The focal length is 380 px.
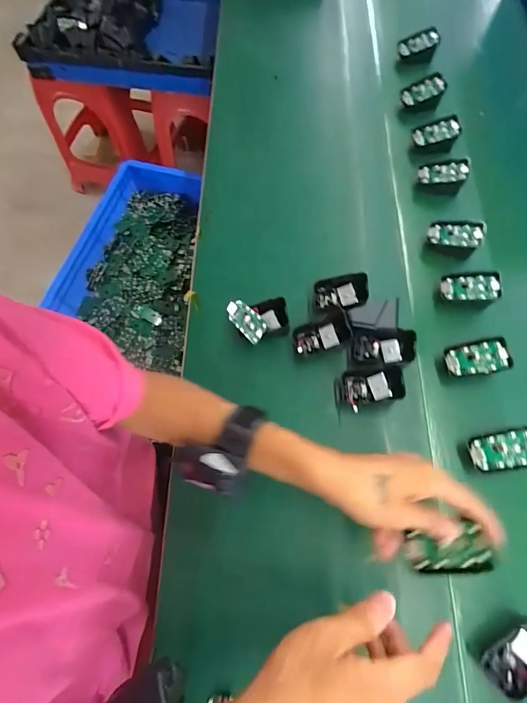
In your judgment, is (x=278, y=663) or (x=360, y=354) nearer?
(x=278, y=663)

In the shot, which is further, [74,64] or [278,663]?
[74,64]

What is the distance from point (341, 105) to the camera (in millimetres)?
825

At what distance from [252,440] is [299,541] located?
0.146 m

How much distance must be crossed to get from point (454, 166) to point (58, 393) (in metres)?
0.603

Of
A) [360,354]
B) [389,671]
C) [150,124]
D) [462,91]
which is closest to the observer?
[389,671]

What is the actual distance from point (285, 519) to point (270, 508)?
2.0cm

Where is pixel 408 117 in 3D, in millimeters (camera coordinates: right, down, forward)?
(254, -410, 669)

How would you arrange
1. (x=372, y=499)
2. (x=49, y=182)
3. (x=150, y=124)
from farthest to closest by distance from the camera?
(x=150, y=124)
(x=49, y=182)
(x=372, y=499)

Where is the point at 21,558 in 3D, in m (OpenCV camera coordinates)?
(-0.165, 0.141, 0.260)

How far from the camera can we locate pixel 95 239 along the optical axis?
3.117 feet

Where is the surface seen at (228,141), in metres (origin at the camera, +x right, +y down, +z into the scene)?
(-0.099, -0.590, 1.074)

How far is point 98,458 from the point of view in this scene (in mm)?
417

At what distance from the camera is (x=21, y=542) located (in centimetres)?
26.1

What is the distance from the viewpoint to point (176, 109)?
1.221m

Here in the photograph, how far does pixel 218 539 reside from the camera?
412 mm

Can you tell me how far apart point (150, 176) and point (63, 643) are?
0.977 m

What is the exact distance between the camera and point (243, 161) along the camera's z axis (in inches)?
43.63

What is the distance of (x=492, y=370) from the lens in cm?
44.7

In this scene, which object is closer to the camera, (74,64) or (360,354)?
(360,354)

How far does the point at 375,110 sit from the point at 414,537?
2.529 ft

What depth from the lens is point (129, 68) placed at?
1010 millimetres

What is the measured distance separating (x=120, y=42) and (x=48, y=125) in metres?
0.505
